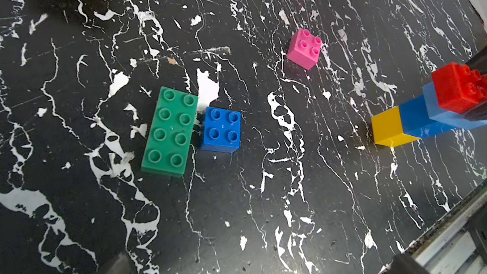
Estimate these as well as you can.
Of the pink brick at x=304, y=52 and the green brick at x=168, y=142, nearest the camera position is the green brick.
